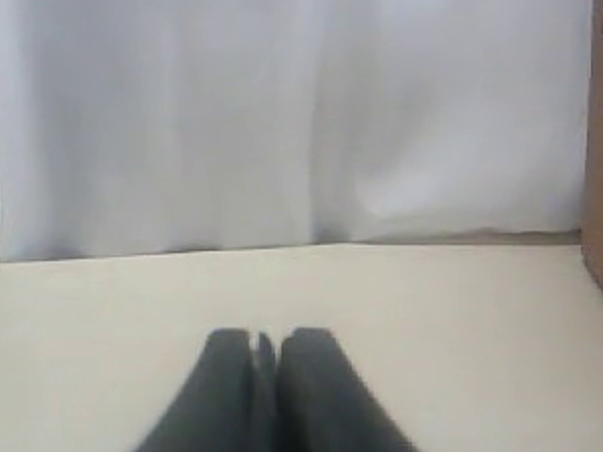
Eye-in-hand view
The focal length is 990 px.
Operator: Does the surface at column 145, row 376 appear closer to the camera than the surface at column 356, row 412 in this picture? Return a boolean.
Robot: False
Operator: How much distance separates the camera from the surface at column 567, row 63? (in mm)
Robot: 678
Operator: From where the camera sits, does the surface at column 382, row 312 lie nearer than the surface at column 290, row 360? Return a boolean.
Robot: False
